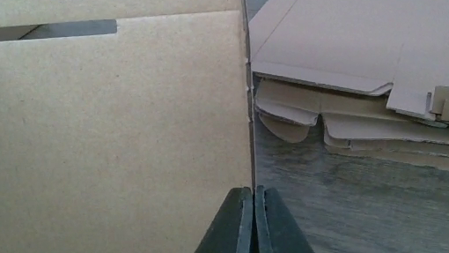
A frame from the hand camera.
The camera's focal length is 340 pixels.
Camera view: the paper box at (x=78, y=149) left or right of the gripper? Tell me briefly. For the paper box at (x=78, y=149), it's left.
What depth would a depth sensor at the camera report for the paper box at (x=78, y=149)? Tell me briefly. Roughly 12.5 cm from the viewpoint.
